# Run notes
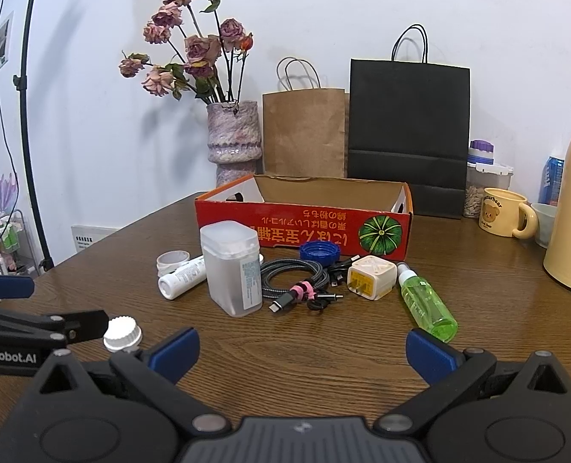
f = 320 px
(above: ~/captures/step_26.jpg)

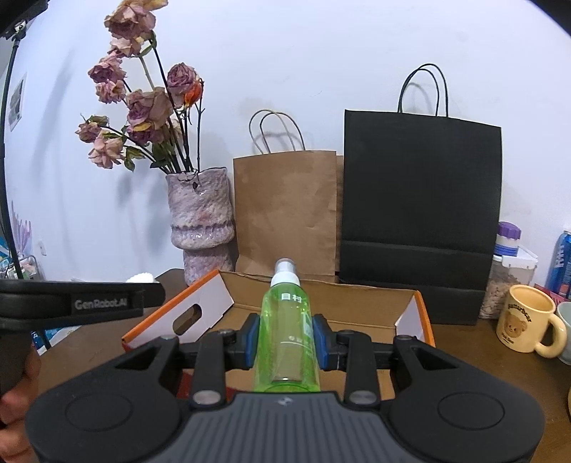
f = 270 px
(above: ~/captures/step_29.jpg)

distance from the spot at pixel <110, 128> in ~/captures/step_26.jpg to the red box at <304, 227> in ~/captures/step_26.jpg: 92 centimetres
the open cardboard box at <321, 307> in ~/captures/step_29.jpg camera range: 42 centimetres
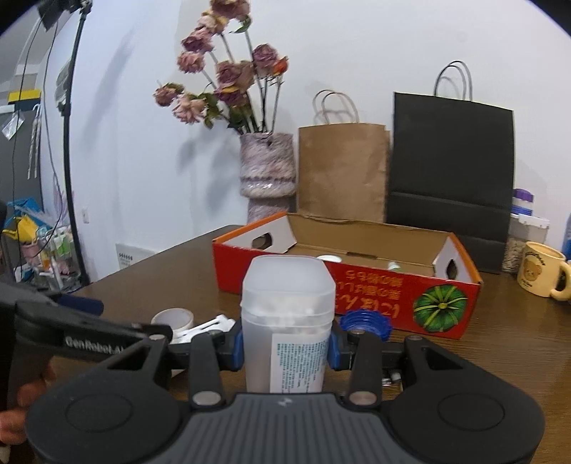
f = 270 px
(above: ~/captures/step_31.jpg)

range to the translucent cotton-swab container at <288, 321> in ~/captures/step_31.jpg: 10 centimetres
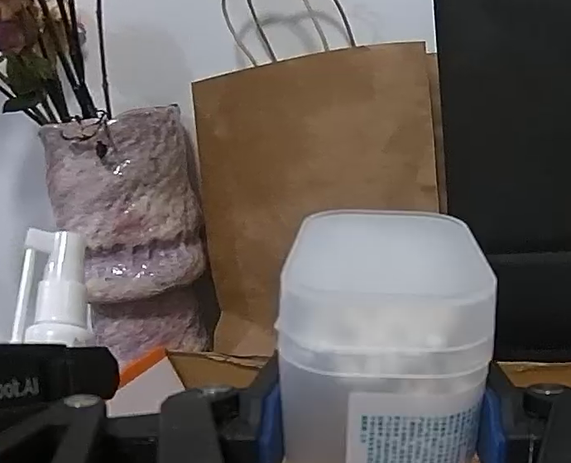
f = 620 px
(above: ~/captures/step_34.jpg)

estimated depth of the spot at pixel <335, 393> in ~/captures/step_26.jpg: 22 centimetres
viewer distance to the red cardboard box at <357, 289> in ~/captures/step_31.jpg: 28 centimetres
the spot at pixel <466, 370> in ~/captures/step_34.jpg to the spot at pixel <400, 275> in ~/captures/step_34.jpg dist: 2 centimetres
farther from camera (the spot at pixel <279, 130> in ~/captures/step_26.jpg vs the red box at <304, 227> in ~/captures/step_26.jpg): the spot at pixel <279, 130> in ~/captures/step_26.jpg
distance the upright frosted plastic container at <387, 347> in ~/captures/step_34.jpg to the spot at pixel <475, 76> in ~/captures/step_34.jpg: 29 centimetres
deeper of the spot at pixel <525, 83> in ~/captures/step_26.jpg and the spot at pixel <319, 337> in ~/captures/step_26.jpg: the spot at pixel <525, 83> in ~/captures/step_26.jpg
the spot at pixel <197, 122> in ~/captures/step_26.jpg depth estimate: 87 centimetres
